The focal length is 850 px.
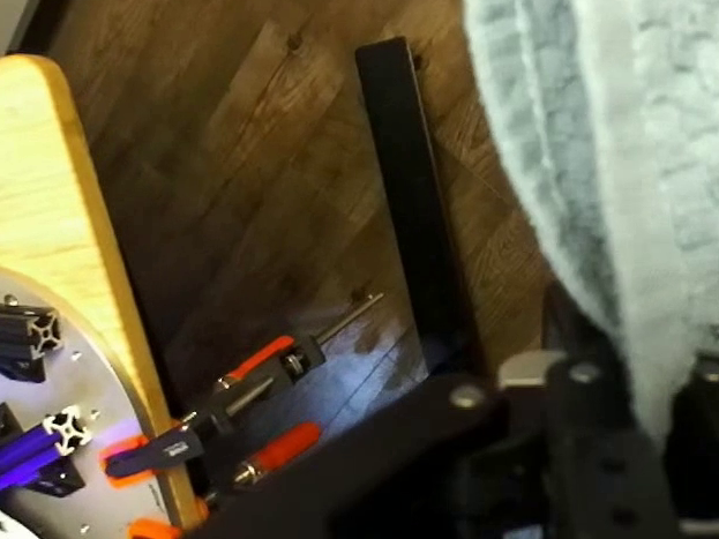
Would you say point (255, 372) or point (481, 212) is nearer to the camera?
point (255, 372)

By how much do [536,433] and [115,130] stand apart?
1414 mm

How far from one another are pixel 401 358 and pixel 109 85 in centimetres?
64.7

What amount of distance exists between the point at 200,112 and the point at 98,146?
0.218m

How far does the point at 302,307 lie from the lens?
4.503 feet

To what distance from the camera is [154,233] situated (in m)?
1.472

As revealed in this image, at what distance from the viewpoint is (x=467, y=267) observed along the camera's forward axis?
47.68 inches

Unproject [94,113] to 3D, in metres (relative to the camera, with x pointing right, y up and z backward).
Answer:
(-0.433, 0.258, -1.454)

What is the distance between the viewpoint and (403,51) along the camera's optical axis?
1.084m

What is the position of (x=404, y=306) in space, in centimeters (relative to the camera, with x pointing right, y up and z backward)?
(7.0, -5.6, -129.0)

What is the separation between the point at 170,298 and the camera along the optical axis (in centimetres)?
149.8

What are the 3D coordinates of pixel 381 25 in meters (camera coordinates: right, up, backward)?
(0.032, 0.340, -1.182)

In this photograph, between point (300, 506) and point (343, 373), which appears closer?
point (300, 506)

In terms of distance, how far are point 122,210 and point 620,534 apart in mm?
1474

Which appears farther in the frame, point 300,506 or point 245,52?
point 245,52

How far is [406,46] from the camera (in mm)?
1085

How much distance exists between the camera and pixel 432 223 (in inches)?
44.69

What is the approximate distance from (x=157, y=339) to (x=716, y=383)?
1477 millimetres

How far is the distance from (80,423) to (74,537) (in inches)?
3.48

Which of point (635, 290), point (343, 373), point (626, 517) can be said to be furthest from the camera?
point (343, 373)

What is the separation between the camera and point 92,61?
1.422m

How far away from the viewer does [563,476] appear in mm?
95

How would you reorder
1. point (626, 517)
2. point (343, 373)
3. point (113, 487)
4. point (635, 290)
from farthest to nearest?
point (343, 373) → point (113, 487) → point (635, 290) → point (626, 517)
